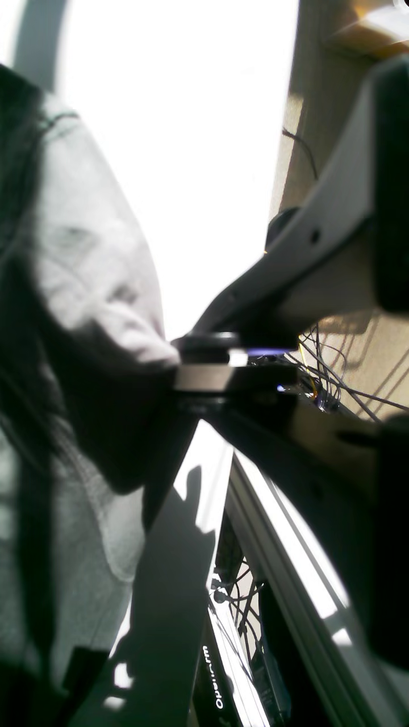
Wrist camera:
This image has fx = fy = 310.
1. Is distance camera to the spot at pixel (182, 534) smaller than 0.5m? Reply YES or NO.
YES
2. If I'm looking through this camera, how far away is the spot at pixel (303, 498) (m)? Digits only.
0.062
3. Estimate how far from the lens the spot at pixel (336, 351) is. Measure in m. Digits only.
1.188
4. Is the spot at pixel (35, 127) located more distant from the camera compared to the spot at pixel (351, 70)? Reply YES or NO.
NO
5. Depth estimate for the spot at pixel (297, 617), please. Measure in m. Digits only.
0.224
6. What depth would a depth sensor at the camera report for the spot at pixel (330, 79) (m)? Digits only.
0.798
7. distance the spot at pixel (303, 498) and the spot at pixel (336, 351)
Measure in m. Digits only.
1.227
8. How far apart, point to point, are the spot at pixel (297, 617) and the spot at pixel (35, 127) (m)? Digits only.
0.316
